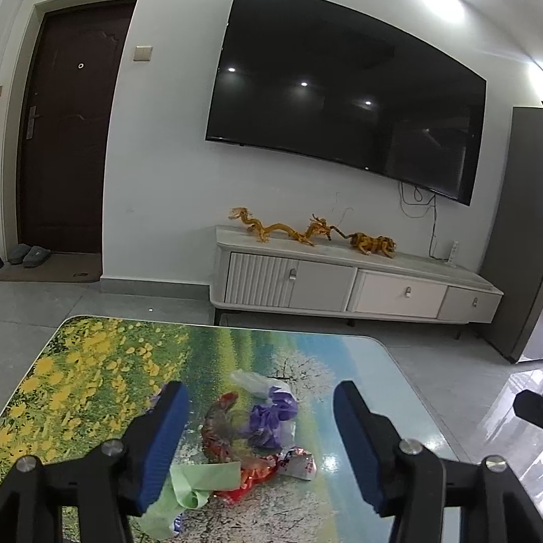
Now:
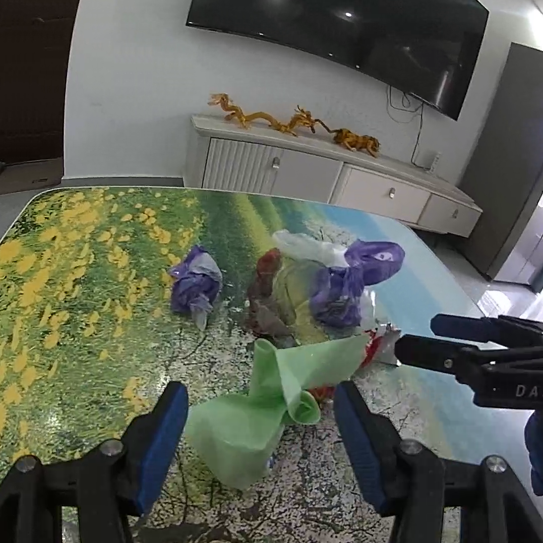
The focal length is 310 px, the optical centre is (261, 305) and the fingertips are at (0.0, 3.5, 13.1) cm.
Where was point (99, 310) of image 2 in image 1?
[100, 421]
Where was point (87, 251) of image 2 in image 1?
[99, 376]
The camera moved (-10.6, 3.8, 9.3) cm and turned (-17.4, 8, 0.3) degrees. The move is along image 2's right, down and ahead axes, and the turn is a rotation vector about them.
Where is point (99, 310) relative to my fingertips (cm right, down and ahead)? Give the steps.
Match in image 1: (100, 421)
Lens distortion: too large to triangulate
Depth by eye ≈ 21.1 cm
Right of the camera ≈ -12.2 cm
Down from the camera ≈ 0.3 cm
Offset = (right, down, depth) − fingertips = (-12.2, 0.3, 21.1) − (0.0, 3.5, 13.1) = (-12.2, -3.2, 8.0) cm
If I closed now, would that point be between the fingertips? no
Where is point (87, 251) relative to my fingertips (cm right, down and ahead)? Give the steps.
Match in image 1: (99, 376)
Lens distortion: too large to triangulate
Depth by eye ≈ 25.8 cm
Right of the camera ≈ -16.5 cm
Down from the camera ≈ -5.2 cm
Offset = (right, down, depth) − fingertips = (-16.5, -5.2, 25.8) − (0.0, 3.5, 13.1) = (-16.5, -8.7, 12.7) cm
If I closed now, would that point be between the fingertips? no
